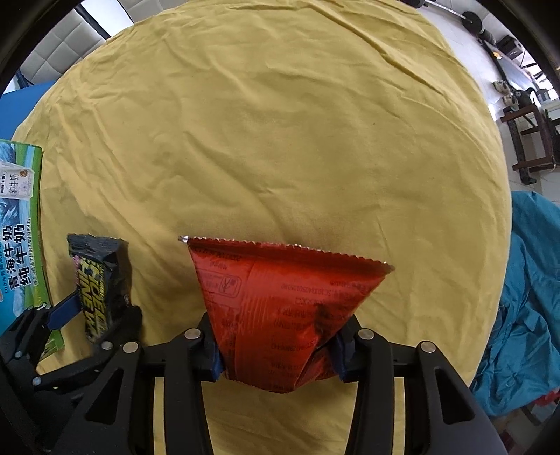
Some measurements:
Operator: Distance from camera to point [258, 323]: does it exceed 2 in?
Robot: yes
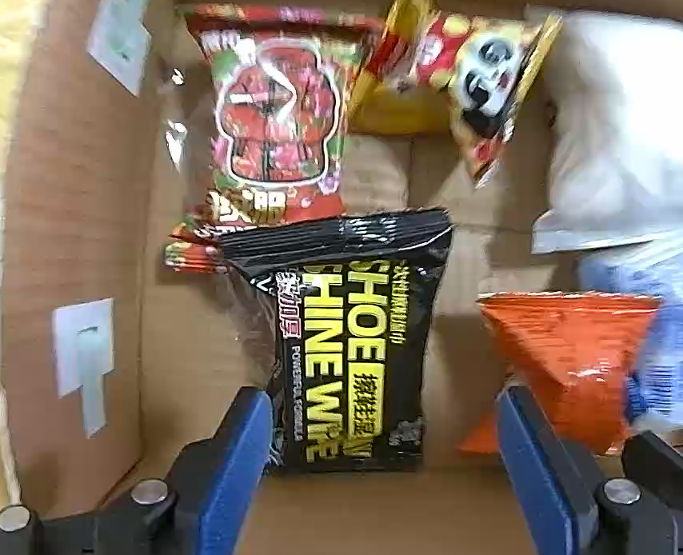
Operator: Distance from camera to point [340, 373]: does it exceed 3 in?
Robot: yes
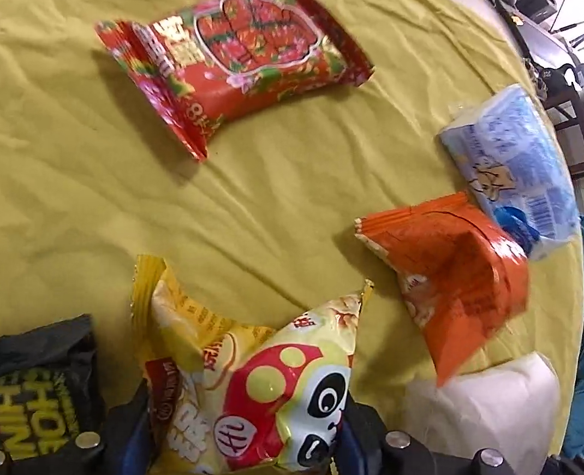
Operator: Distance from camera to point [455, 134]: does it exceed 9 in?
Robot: no
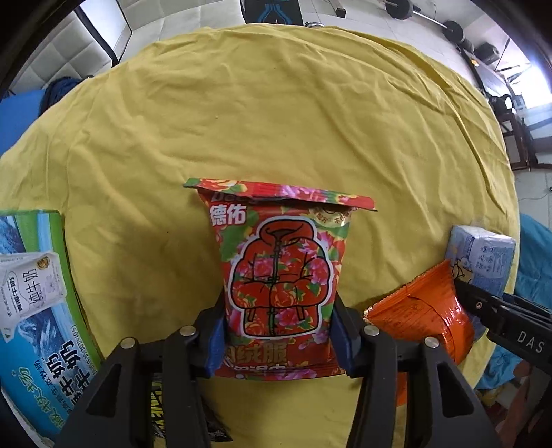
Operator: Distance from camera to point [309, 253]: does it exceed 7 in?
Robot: no
